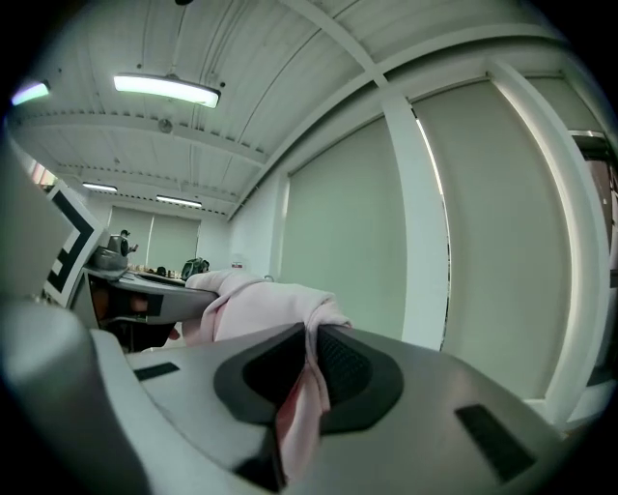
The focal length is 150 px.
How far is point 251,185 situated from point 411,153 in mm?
2805

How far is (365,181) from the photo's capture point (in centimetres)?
111.0

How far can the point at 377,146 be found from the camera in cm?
103.5

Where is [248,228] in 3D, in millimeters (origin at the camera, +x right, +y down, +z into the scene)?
(-1316, -503, 2878)

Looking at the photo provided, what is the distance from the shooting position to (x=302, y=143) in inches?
63.57

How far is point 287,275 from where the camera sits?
1.82m

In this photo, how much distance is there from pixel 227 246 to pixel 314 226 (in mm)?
3610

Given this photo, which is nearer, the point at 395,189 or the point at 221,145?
the point at 395,189

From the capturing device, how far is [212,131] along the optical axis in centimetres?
145.6

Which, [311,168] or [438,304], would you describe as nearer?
[438,304]

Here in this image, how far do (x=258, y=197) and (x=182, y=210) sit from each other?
9.510 ft

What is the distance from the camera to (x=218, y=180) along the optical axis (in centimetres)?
273.2

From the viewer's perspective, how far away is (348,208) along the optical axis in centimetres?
122.4

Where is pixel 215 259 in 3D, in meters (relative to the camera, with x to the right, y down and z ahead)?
(-2.806, 0.197, 3.820)

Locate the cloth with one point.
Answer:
[290,320]

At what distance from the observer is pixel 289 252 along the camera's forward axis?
72.60 inches

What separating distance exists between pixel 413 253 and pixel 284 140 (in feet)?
6.51

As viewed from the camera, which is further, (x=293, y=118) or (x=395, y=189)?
(x=293, y=118)
